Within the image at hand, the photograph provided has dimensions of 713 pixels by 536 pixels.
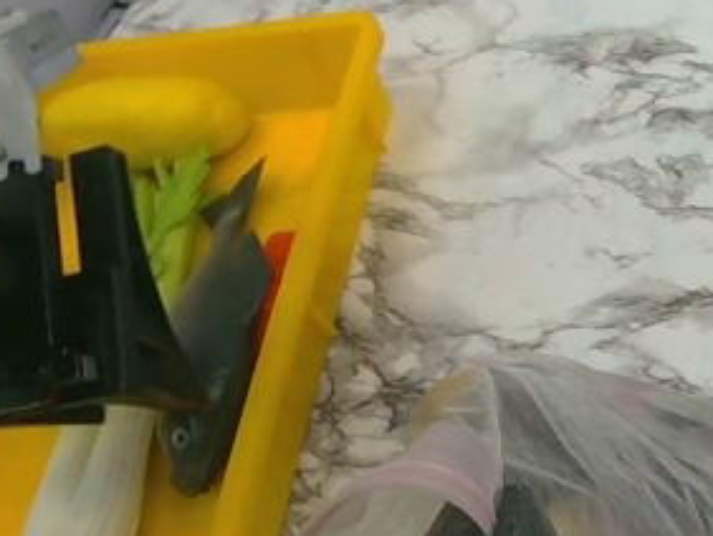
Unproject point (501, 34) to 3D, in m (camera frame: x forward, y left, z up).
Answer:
(0.632, -0.091, 0.145)

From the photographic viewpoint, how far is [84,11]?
0.850 metres

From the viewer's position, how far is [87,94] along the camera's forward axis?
64.8 centimetres

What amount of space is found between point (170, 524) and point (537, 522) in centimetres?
40.7

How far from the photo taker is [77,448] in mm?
517

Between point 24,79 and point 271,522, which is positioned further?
point 271,522

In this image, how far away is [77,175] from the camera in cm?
41.7

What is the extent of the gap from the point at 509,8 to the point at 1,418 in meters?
0.396

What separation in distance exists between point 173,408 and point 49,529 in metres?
0.093

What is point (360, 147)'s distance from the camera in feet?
1.863

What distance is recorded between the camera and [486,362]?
495 mm

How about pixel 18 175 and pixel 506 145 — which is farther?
pixel 506 145

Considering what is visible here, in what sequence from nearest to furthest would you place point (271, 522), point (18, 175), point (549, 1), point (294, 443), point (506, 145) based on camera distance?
point (18, 175) < point (271, 522) < point (294, 443) < point (506, 145) < point (549, 1)

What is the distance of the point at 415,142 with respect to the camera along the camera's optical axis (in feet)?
1.985

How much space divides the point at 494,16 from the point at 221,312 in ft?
0.874

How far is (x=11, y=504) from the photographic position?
22.09 inches

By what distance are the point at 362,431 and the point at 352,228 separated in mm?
123

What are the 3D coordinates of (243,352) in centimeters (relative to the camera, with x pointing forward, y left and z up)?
(50.8, 5.4, -4.3)

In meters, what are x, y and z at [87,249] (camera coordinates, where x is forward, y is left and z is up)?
(0.409, 0.101, 0.006)

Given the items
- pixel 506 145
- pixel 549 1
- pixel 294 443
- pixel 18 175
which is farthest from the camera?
pixel 549 1

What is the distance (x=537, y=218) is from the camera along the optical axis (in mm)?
535

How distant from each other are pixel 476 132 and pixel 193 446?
243mm

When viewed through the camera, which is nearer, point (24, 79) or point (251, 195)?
point (24, 79)
